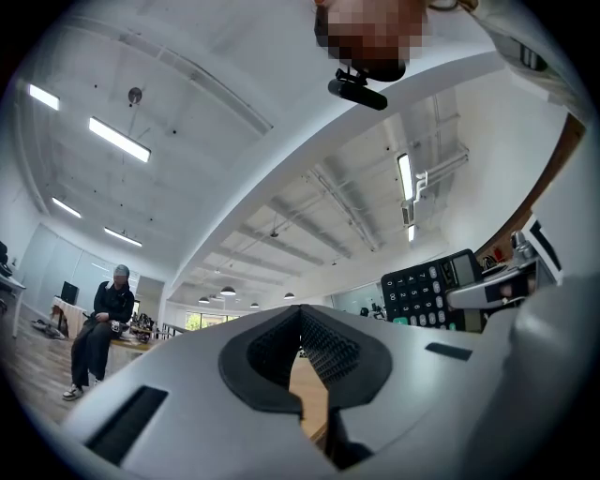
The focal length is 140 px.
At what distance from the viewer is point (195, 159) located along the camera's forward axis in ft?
7.253

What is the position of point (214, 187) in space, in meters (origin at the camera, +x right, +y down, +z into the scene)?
(-1.922, -1.146, 2.818)

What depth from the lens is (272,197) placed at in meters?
1.320

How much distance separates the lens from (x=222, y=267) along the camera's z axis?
19.180 ft

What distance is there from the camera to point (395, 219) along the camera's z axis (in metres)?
4.169

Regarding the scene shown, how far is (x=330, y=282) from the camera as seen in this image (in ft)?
22.671

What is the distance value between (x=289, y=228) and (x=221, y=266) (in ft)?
12.150

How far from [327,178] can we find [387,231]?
3.537 metres

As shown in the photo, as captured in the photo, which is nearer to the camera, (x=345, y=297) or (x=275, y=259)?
(x=275, y=259)

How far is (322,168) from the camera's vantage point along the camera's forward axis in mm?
2442

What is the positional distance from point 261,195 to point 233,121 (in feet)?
5.818

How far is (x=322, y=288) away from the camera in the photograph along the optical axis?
7.010 meters

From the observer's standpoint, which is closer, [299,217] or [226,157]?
[226,157]

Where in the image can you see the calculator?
[428, 290]

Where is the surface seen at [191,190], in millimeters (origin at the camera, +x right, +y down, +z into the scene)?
(-2526, -1103, 2765)

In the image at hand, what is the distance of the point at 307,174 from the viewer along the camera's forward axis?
8.272 feet

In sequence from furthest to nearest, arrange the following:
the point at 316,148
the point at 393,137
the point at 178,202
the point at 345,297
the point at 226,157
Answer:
1. the point at 345,297
2. the point at 178,202
3. the point at 226,157
4. the point at 393,137
5. the point at 316,148

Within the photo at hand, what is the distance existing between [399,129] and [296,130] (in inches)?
76.73
